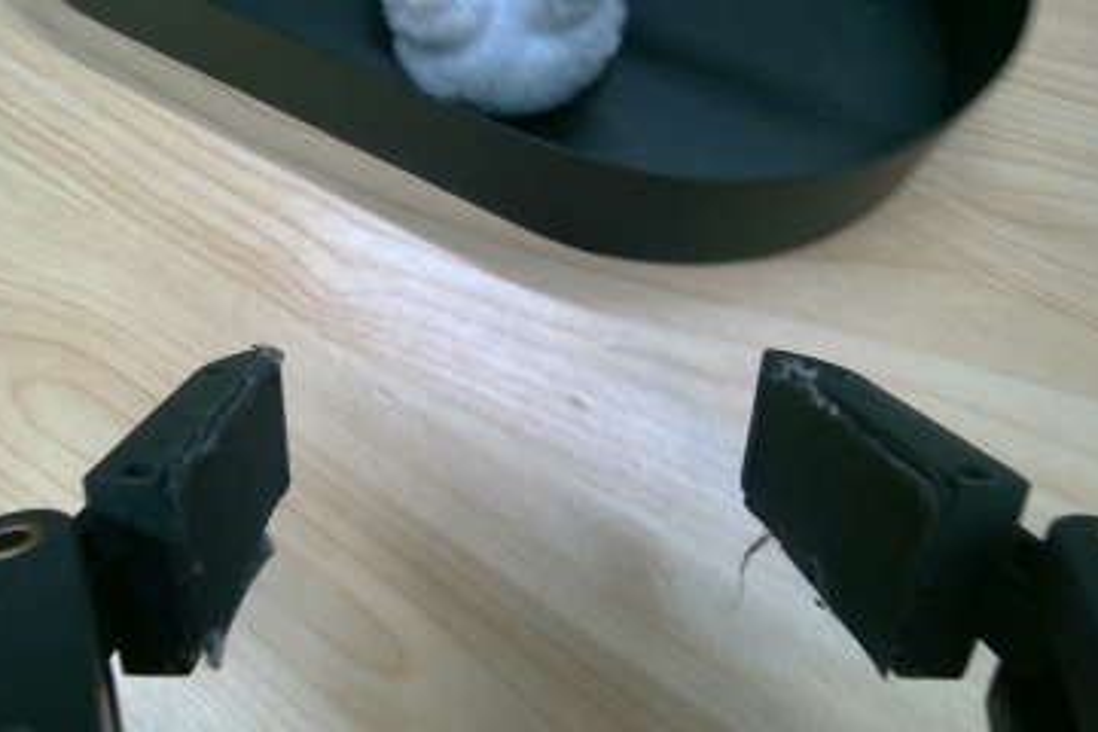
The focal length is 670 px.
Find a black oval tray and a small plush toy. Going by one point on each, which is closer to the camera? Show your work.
Black oval tray: pixel (767, 111), depth ≈ 17.0 cm
Small plush toy: pixel (504, 56), depth ≈ 14.1 cm
Comparison: 14.1 < 17.0
Answer: small plush toy
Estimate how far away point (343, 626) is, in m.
0.123
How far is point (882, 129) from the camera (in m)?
0.165
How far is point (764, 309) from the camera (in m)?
0.148
